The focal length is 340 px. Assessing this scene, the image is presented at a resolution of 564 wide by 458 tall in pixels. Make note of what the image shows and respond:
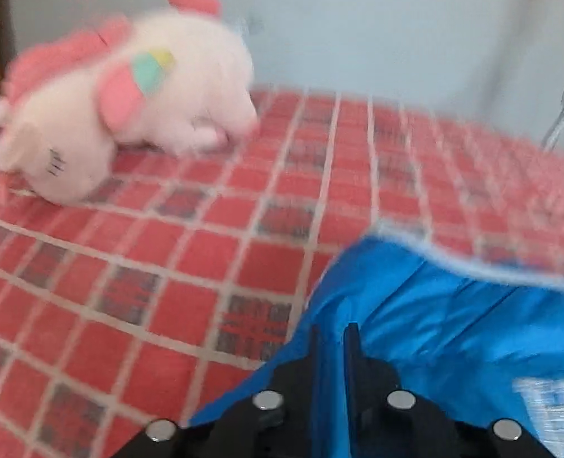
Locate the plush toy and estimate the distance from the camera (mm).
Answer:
[118,108], 260 mm

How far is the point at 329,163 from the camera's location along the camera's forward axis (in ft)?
1.16

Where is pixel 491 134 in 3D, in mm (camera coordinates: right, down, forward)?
(324, -157, 453)

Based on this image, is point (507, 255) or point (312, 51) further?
point (312, 51)

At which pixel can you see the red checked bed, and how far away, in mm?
[118,309], 219 mm

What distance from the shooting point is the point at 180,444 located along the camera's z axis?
0.06m

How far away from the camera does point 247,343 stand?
205mm

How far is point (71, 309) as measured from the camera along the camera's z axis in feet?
0.71

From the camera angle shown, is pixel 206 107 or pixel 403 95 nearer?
pixel 206 107

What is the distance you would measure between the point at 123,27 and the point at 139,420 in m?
0.34

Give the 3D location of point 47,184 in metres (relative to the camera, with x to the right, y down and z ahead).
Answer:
(-0.230, -0.046, 0.274)

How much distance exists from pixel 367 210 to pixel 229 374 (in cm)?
18.5

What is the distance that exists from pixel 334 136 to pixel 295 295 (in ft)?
0.78

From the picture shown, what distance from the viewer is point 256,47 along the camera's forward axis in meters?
0.90

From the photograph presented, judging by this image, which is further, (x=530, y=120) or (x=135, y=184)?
(x=530, y=120)

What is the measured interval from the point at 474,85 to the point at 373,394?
1.00 meters

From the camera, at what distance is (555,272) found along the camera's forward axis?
9.64 inches

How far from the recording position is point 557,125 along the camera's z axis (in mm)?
577

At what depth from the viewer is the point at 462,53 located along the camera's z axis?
2.446 feet

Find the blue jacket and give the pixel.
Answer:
(525,332)
